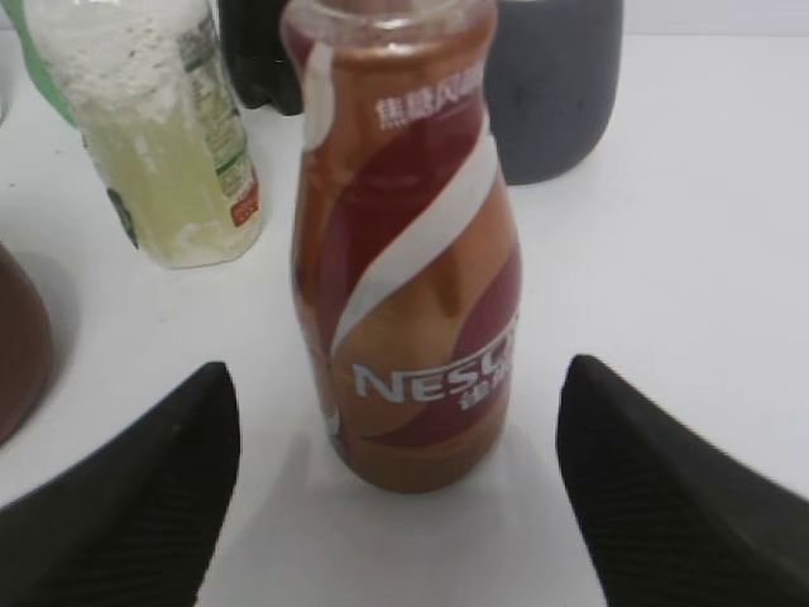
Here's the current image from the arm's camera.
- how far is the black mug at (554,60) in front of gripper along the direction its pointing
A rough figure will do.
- About 14cm.
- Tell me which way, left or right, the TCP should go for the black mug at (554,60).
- Right, I think.
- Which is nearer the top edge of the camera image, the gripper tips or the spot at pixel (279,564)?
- The gripper tips are nearer the top of the camera image than the spot at pixel (279,564).
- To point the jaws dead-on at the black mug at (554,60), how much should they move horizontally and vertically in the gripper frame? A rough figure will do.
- Go 6cm to the right and 5cm up.
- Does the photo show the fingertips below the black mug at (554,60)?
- Yes.
